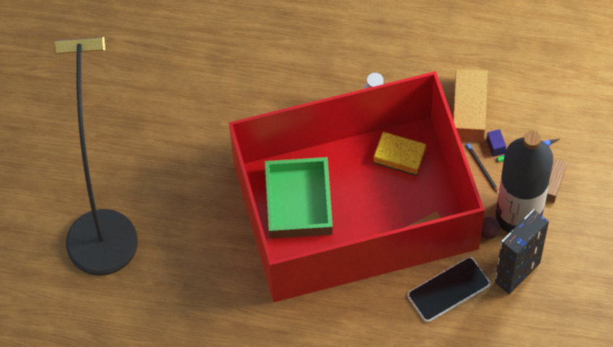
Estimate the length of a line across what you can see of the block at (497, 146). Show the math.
True size: about 4.8 cm
Edge pixels: (492, 131), (500, 155)
Apparent size = sqrt((500 - 492)^2 + (155 - 131)^2) = 25 px
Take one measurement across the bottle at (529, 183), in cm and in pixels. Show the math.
True size: about 8.6 cm
Edge pixels: (501, 177), (548, 187)
Apparent size = sqrt((548 - 501)^2 + (187 - 177)^2) = 48 px
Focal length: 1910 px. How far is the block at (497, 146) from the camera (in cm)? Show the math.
Depth = focal length * true size / apparent size = 1910 * 4.8 / 25 = 366.7 cm
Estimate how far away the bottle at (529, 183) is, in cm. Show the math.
Depth = focal length * true size / apparent size = 1910 * 8.6 / 48 = 342.2 cm
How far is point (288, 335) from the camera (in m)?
3.524
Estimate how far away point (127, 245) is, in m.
3.594
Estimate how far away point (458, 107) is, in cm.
367.1
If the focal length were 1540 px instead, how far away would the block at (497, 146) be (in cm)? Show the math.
Depth = focal length * true size / apparent size = 1540 * 4.8 / 25 = 295.7 cm
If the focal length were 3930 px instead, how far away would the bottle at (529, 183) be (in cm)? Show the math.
Depth = focal length * true size / apparent size = 3930 * 8.6 / 48 = 704.1 cm
